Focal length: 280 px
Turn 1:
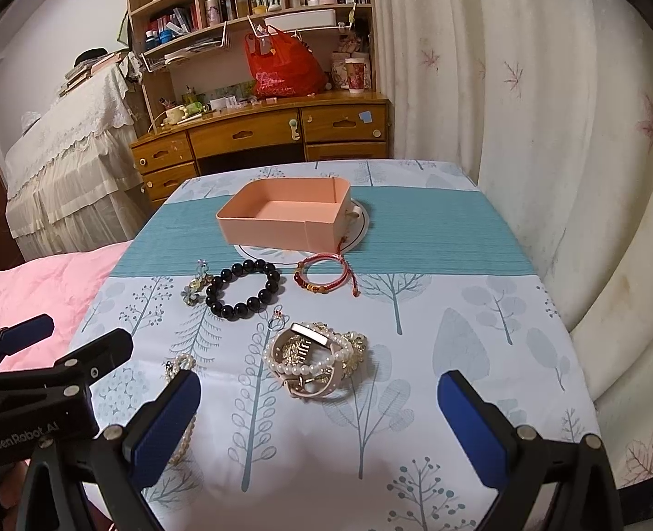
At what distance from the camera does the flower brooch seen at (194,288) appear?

328 mm.

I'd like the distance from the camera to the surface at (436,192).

470 mm.

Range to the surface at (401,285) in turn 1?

310 mm.

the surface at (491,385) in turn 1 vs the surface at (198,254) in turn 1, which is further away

The surface at (198,254) in turn 1.

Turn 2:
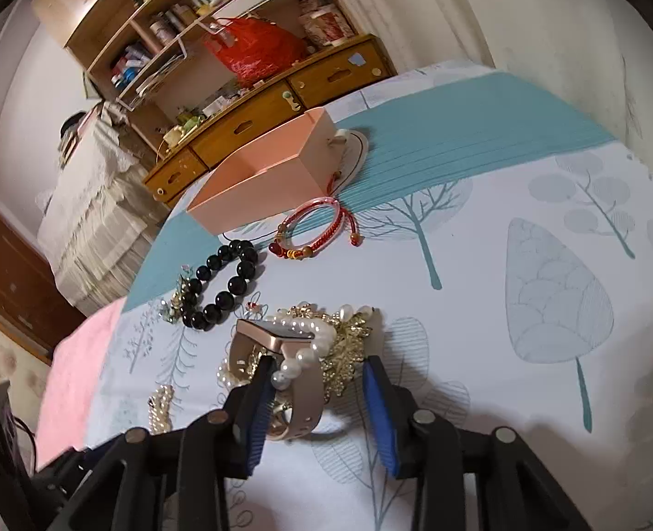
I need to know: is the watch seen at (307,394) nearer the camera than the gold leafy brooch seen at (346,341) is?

Yes.

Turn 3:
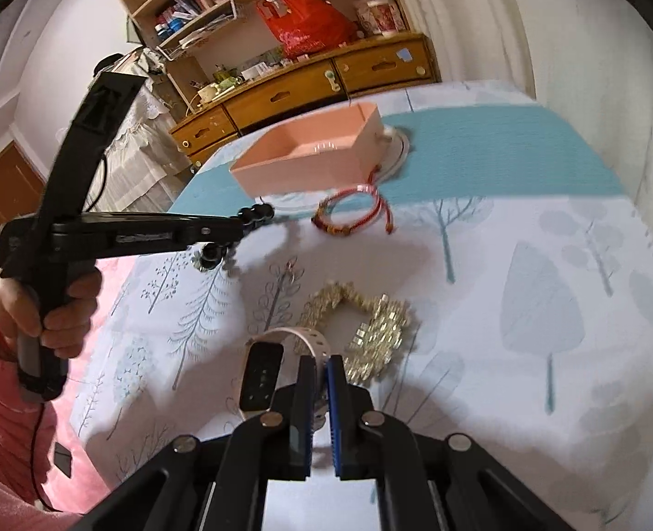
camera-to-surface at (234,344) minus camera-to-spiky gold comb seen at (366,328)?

41 mm.

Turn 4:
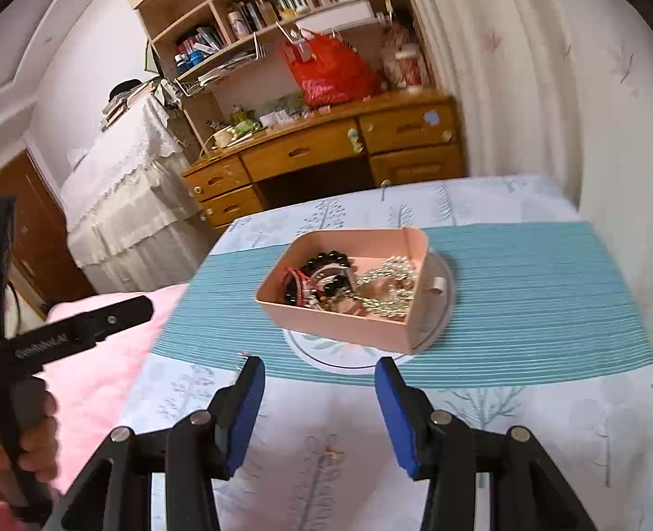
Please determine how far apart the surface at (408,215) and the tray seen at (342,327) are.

229 mm.

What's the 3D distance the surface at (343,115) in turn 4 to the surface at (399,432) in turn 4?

1002 mm.

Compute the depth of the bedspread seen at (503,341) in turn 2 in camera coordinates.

103 mm.

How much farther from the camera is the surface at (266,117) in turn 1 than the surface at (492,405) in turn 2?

914 mm.

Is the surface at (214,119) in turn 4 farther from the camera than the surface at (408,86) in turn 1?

Yes.

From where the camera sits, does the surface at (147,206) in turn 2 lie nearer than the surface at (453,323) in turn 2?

No.

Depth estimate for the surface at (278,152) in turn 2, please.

354 mm.

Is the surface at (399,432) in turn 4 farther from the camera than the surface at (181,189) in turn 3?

No.

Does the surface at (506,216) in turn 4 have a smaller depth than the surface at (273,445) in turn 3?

No.

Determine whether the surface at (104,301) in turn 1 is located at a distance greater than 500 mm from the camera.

No.

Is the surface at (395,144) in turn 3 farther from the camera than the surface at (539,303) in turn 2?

Yes.

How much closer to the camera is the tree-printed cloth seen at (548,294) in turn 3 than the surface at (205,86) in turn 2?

1118 mm.

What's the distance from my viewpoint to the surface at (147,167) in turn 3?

1153 mm.

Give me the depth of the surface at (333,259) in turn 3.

220 mm.

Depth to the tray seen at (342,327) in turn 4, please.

259 mm.

